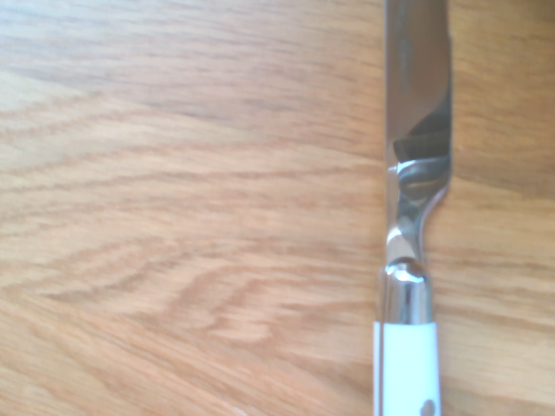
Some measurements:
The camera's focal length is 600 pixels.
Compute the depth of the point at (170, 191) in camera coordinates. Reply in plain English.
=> Looks like 15.1 cm.
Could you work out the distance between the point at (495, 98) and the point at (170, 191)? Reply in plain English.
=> My estimate is 8.5 cm.
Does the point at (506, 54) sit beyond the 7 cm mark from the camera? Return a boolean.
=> True
